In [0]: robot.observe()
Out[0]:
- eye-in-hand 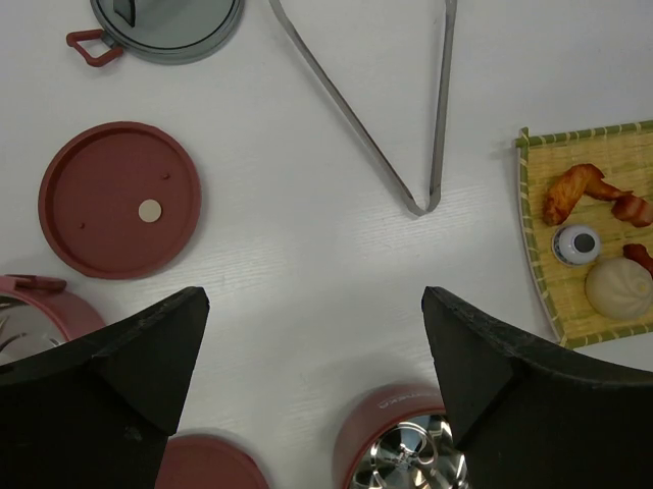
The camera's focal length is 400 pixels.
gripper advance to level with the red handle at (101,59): 28.2 centimeters
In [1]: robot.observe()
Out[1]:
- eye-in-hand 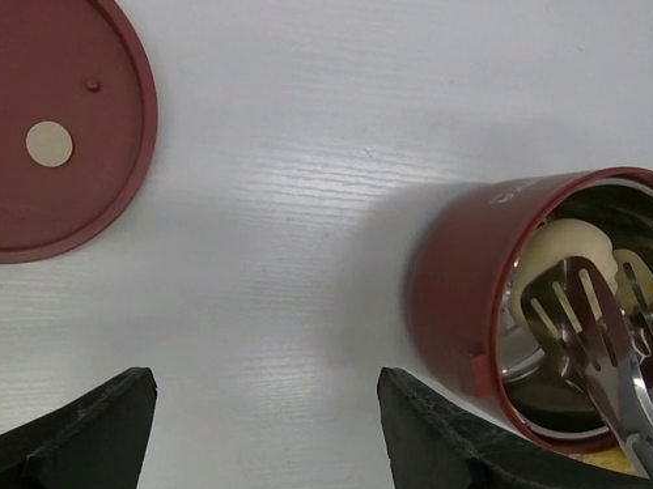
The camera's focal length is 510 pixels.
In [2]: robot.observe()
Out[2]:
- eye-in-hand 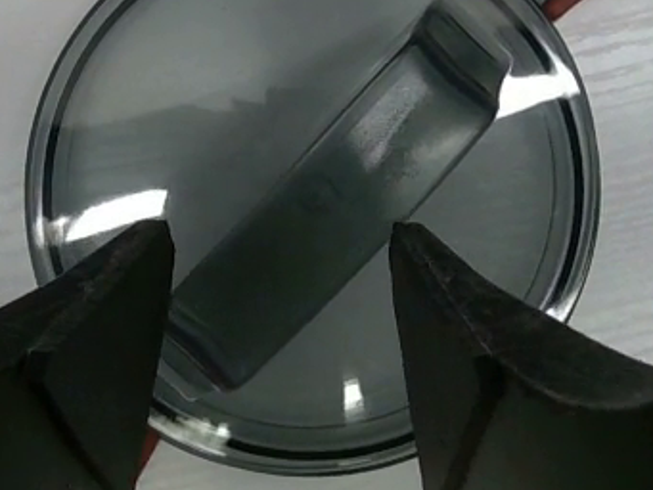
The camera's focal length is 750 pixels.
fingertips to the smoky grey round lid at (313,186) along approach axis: 1.1 centimeters
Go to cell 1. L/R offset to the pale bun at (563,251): Right 14.2 centimeters
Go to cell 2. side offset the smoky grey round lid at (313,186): Right 0.7 centimeters
